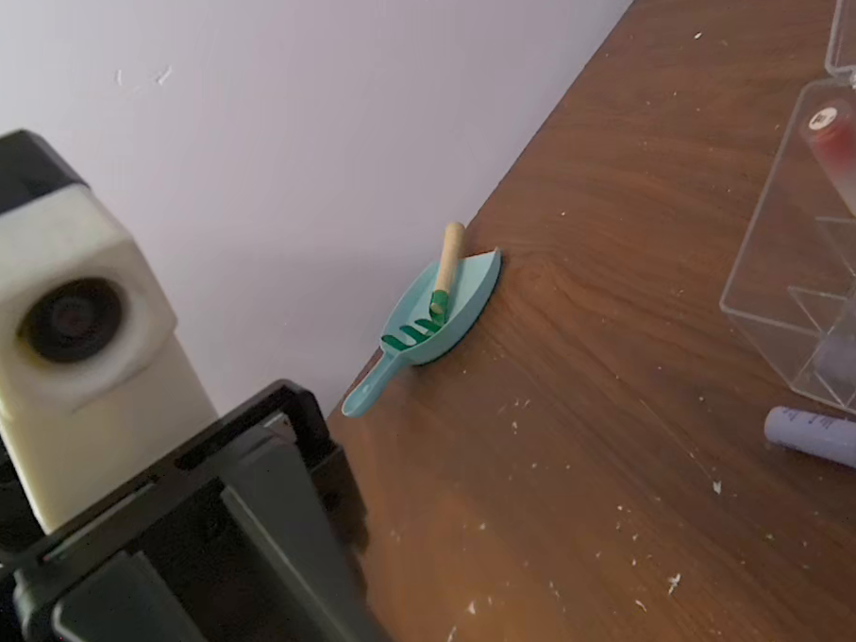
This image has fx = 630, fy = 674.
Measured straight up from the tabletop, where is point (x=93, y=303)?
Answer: It's 11.5 in up.
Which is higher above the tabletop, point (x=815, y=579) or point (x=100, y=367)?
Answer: It's point (x=100, y=367).
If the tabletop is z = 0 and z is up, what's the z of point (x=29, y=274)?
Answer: Its height is 12.0 in.
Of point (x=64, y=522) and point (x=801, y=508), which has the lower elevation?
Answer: Point (x=801, y=508) is lower.
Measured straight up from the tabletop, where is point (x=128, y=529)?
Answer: Its height is 10.2 in.
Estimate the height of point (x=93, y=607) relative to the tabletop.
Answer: Its height is 10.2 in.
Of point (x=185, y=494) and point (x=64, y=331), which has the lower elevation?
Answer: Point (x=185, y=494) is lower.
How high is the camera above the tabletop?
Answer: The camera is at 11.6 in.
